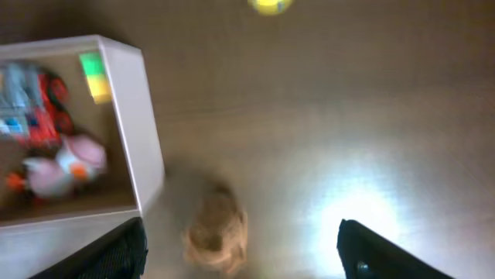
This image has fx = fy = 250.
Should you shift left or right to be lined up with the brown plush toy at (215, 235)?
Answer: left
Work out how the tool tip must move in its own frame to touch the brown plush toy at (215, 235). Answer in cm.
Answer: left by 3.7cm / down by 16.2cm / forward by 15.6cm
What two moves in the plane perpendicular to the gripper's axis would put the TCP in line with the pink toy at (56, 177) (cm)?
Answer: left by 24.5cm / down by 10.7cm
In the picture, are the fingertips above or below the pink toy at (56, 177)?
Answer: below
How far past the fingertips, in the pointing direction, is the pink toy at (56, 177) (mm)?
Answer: 197mm
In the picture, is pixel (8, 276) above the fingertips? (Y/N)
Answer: N
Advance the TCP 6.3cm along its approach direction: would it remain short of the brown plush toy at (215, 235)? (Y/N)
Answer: Y
